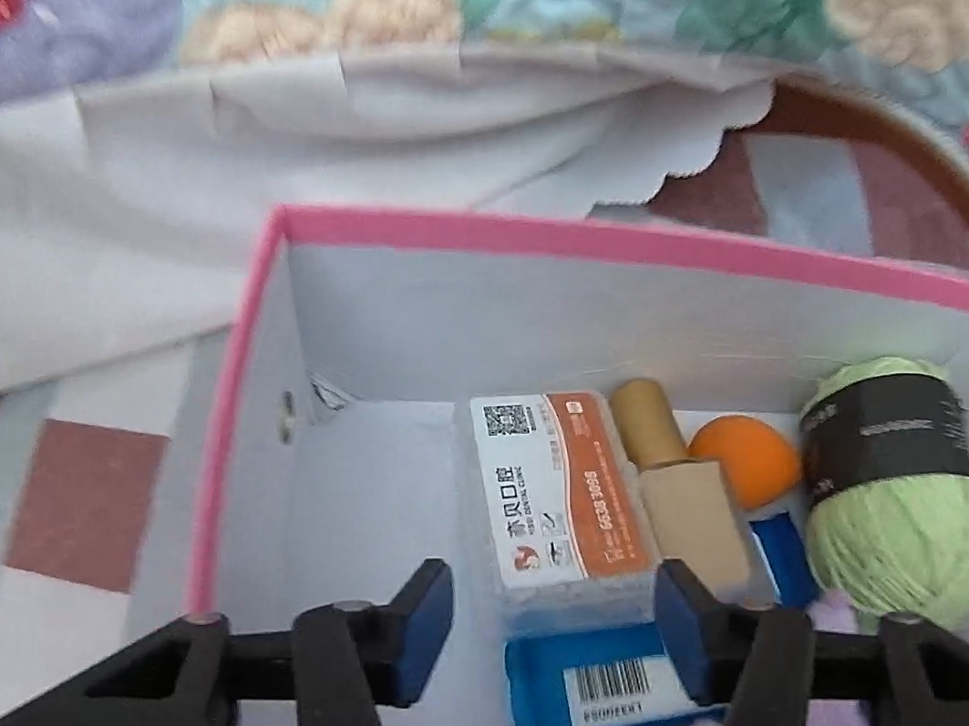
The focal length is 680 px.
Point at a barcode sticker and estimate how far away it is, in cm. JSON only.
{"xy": [639, 690], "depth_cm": 21.8}
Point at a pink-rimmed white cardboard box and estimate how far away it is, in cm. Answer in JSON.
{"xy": [376, 321], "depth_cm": 23.0}
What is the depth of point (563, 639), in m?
0.23
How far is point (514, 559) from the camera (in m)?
0.21
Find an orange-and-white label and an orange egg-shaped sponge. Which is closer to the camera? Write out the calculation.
Orange-and-white label: pixel (563, 514), depth ≈ 22.1 cm
Orange egg-shaped sponge: pixel (760, 460), depth ≈ 25.8 cm
Comparison: 22.1 < 25.8
Closer to the camera: orange-and-white label
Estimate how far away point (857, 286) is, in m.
0.23
